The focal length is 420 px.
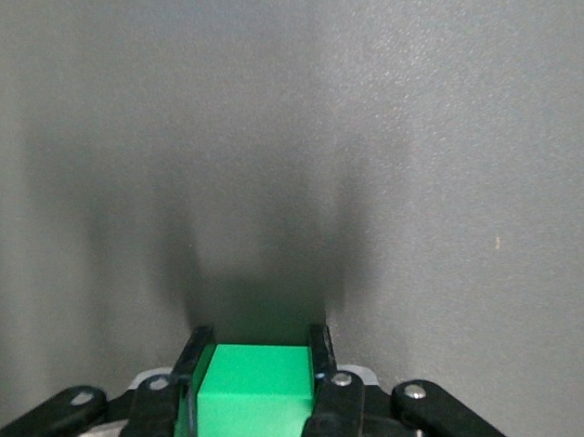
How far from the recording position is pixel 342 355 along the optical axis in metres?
0.15

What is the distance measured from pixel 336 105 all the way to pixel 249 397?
0.10 m

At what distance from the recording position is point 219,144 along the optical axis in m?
0.15

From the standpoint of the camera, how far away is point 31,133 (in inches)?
5.89

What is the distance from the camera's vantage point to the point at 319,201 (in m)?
0.15

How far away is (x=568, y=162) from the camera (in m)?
0.14

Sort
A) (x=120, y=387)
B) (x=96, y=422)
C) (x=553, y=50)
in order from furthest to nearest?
(x=120, y=387), (x=553, y=50), (x=96, y=422)

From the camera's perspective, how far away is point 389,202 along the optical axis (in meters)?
0.15

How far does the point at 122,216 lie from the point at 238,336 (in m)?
0.06

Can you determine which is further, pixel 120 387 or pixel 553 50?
pixel 120 387

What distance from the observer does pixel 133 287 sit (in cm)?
15.5

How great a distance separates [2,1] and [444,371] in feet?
0.67

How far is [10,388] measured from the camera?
16.4 centimetres

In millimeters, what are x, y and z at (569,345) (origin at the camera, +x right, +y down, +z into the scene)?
(98, 45, 149)

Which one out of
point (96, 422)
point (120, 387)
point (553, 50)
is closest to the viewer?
point (96, 422)

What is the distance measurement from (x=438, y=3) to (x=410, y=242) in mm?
80

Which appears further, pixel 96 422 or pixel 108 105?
pixel 108 105

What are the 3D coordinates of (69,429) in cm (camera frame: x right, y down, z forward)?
(-5.3, 5.1, 10.0)

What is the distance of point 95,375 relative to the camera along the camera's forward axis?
16.1 cm

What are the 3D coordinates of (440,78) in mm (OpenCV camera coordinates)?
(50, -47, 139)

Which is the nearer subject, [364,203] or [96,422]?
[96,422]

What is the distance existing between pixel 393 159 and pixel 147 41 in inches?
3.71

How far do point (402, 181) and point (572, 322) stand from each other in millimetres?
78
